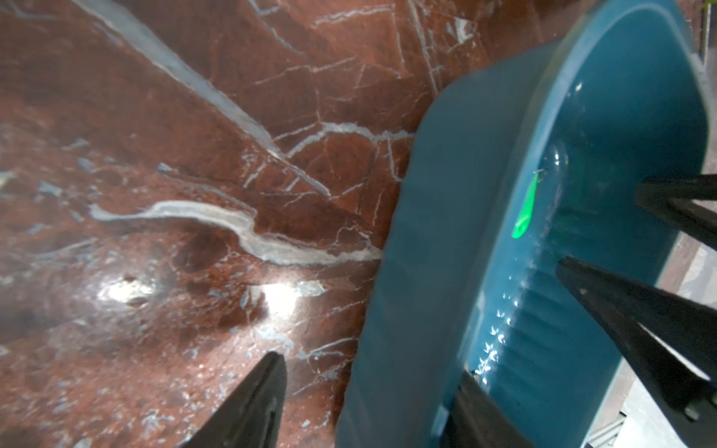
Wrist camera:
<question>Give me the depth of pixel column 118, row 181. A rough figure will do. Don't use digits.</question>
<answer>Seventy-seven millimetres.</answer>
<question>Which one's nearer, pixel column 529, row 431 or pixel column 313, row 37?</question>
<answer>Pixel column 313, row 37.</answer>
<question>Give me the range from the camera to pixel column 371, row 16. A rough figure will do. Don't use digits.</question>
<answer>Ninety-nine millimetres.</answer>
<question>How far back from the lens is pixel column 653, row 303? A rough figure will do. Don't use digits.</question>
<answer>Ninety-six millimetres.</answer>
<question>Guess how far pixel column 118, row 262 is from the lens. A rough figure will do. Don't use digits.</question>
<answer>Eighty-two millimetres.</answer>
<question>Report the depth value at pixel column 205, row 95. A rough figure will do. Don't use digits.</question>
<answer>Eighty-two millimetres.</answer>
